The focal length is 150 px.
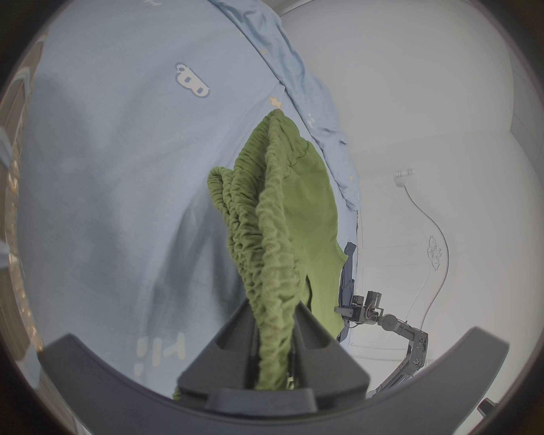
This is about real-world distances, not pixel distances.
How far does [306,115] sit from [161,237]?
45.5 centimetres

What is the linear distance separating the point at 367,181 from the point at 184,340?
1478 mm

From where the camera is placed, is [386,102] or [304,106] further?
[386,102]

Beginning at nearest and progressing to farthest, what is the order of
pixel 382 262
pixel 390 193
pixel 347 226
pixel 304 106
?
pixel 304 106 → pixel 347 226 → pixel 382 262 → pixel 390 193

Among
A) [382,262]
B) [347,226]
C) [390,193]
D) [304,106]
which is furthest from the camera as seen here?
[390,193]

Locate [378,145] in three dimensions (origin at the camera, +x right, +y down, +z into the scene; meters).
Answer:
(1.181, -0.809, 1.313)

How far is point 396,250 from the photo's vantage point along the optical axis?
796 millimetres

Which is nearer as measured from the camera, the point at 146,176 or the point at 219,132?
the point at 146,176

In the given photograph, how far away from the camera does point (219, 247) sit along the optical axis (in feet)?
0.428

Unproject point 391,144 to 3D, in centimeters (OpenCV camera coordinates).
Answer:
(129.5, -78.9, 121.2)

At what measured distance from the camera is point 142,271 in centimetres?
7.6

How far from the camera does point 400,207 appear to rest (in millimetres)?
891

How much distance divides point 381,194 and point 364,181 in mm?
213

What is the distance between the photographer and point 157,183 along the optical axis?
0.298ft

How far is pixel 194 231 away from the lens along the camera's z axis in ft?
0.371

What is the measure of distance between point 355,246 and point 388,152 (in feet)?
3.964

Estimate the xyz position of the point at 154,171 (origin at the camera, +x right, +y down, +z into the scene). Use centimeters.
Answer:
(-8.8, -3.5, 9.0)

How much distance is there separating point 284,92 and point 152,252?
431 mm

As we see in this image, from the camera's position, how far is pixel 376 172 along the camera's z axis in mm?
1165

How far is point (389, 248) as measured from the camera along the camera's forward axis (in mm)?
831

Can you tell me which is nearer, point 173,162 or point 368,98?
point 173,162

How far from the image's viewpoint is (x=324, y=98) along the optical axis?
1.519 ft

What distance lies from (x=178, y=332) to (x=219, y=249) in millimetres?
81
